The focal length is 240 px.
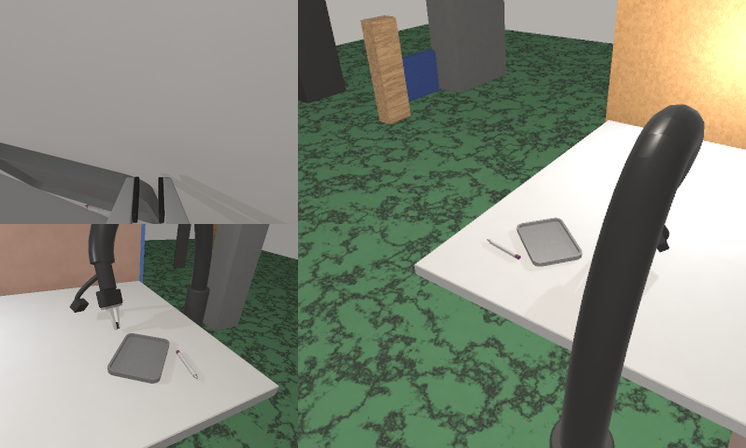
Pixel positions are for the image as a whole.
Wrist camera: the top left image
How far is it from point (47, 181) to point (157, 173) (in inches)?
6.97

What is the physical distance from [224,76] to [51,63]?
0.165 feet

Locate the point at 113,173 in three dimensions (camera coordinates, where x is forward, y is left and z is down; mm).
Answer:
(152, 23, 40)

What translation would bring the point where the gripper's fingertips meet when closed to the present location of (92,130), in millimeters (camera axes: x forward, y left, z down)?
(-7, 25, -25)

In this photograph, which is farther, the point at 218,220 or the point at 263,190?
the point at 218,220

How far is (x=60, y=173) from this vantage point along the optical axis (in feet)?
0.519

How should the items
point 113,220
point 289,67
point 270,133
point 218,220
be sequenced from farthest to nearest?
1. point 218,220
2. point 113,220
3. point 270,133
4. point 289,67

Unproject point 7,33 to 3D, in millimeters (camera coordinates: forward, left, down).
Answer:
(65, 39, -22)

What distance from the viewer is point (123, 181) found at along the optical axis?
14.9 centimetres

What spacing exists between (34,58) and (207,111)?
0.177 ft

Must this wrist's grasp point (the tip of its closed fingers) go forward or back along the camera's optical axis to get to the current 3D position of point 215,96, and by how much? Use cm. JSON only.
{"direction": "back", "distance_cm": 5.1}

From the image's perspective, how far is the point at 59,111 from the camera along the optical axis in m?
0.099

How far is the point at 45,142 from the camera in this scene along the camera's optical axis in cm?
14.5

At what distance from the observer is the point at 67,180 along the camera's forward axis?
0.699 ft

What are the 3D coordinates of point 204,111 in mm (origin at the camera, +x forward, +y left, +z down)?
(69, -16, 0)

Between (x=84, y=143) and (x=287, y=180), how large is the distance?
0.095 meters

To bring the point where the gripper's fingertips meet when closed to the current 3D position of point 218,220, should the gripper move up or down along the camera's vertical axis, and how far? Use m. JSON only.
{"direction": "down", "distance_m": 0.053}

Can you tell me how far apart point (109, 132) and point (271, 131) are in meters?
0.063

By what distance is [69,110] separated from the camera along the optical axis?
96 mm

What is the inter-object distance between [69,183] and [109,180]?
9.5 cm

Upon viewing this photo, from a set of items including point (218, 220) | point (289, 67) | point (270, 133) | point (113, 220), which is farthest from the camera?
point (218, 220)

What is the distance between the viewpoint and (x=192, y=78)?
59mm

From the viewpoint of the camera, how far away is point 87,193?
0.245m

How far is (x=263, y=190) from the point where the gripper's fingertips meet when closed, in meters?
0.052

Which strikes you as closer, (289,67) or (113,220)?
(289,67)

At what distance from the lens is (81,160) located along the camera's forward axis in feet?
0.509
